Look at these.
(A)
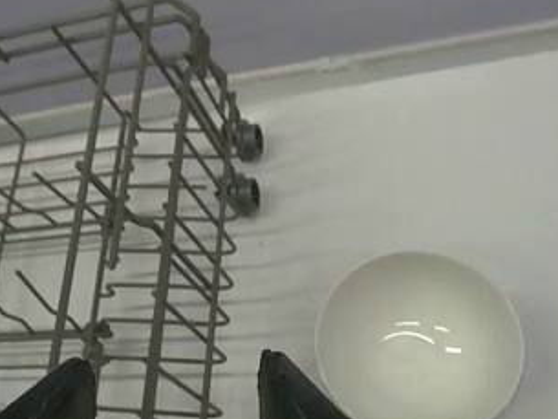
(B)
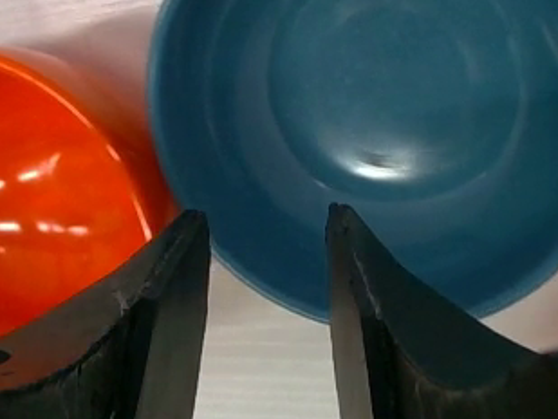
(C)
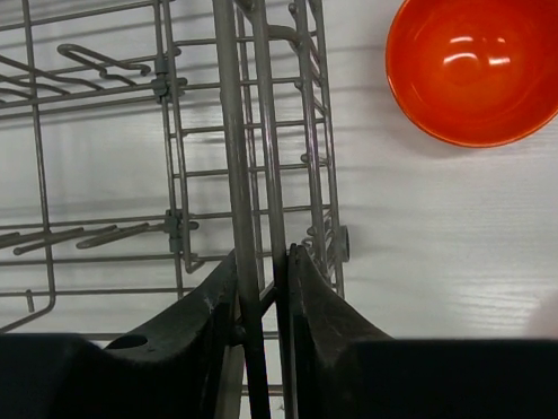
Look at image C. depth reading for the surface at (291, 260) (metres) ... 0.130
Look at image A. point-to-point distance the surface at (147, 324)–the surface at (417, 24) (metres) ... 0.328
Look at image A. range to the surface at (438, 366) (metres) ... 0.462
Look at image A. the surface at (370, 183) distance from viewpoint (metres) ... 0.584
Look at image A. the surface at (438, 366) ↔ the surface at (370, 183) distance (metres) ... 0.173
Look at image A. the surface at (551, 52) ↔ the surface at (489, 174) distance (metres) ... 0.115
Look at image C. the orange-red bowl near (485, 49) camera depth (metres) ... 0.286
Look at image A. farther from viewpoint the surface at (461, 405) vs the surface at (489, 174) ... surface at (489, 174)
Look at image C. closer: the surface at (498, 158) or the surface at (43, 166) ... surface at (498, 158)
